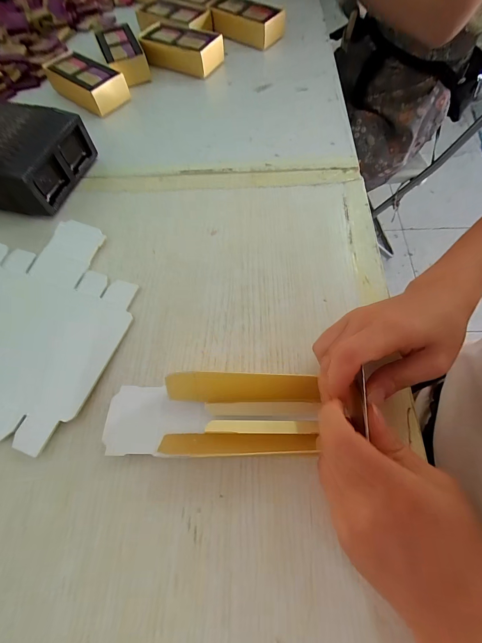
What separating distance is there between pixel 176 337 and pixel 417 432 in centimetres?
20.3

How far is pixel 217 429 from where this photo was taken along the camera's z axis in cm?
21.8

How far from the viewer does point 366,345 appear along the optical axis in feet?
0.571

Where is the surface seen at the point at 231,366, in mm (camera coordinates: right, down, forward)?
(-8, 37, 247)

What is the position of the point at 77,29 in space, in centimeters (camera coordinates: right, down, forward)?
(-29.1, -52.0, 52.8)

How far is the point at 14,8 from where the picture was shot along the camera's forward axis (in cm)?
52.2

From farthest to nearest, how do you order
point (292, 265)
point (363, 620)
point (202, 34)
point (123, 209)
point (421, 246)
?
point (421, 246) > point (202, 34) > point (123, 209) > point (292, 265) > point (363, 620)

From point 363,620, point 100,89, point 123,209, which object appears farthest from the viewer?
point 100,89

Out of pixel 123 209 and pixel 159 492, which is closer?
pixel 159 492

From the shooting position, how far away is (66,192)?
33.9cm

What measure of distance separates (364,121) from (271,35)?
0.281 m

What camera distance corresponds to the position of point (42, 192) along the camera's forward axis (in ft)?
1.034

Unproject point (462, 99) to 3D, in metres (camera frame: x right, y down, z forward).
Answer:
(0.481, -0.480, 0.643)

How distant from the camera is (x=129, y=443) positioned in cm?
21.9

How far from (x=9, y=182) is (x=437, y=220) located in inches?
59.25

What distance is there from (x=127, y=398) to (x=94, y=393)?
0.108 feet

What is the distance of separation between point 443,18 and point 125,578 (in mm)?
811

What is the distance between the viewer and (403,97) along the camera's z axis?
616 millimetres

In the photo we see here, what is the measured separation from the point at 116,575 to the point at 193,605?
0.174 feet

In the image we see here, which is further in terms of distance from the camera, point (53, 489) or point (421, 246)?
point (421, 246)

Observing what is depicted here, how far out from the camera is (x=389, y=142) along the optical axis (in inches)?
26.06

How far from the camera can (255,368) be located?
0.804ft
